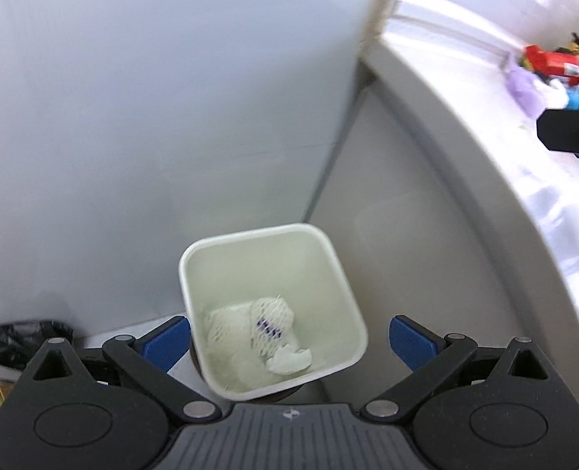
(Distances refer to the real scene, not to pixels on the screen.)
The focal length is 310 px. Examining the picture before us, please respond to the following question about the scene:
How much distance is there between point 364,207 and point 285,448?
1.177ft

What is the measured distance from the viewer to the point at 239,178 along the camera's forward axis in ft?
1.260

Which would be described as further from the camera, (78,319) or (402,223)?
(78,319)

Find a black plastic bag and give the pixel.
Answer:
[21,338]

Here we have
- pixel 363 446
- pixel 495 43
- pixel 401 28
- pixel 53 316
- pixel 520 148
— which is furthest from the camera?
pixel 53 316

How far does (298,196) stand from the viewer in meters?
0.476

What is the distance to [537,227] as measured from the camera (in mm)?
152

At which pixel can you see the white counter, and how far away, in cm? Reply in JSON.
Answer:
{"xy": [501, 172], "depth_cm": 17.1}

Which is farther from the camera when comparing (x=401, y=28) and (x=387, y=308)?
(x=387, y=308)

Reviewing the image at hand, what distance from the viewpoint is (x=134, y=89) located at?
216mm

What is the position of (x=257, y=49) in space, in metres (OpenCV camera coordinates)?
(-0.029, -0.165, 0.233)

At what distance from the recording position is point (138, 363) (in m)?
0.073

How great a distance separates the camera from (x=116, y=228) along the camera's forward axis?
36.1 centimetres

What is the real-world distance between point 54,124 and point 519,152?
408 millimetres

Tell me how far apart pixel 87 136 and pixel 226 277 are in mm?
310

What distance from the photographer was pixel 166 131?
272 mm

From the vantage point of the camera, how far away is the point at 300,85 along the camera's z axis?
11.31 inches

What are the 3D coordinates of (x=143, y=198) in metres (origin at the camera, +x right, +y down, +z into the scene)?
(-0.179, -0.046, 0.339)

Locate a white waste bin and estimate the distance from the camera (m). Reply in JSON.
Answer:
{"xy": [293, 255], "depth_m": 0.477}

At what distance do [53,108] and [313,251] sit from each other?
0.382 metres

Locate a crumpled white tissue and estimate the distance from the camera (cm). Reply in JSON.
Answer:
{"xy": [290, 361], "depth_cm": 51.6}
